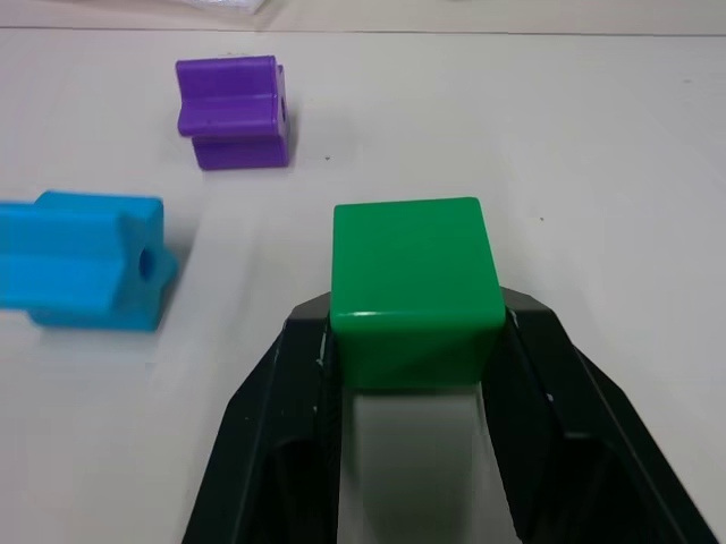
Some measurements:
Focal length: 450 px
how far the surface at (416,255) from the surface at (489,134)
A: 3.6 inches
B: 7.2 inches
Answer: A: 3.6 inches
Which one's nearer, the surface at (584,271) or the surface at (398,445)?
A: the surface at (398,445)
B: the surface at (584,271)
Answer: A: the surface at (398,445)
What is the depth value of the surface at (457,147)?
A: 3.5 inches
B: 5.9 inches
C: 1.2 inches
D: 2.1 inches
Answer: B: 5.9 inches
